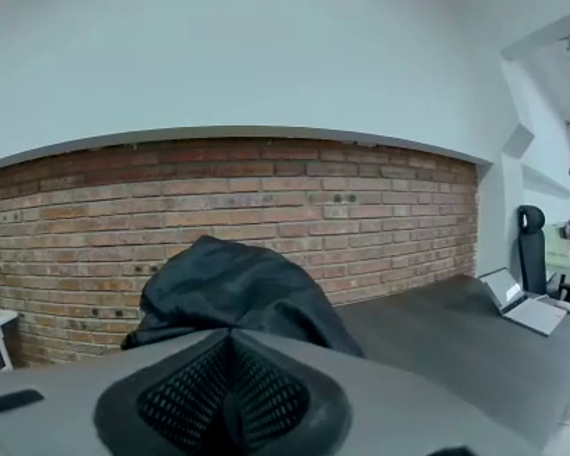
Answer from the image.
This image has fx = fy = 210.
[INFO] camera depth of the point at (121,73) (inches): 17.9
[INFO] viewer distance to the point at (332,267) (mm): 868
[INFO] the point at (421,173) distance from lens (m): 0.987
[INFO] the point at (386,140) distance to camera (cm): 80.1
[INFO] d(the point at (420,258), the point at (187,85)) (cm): 125.0
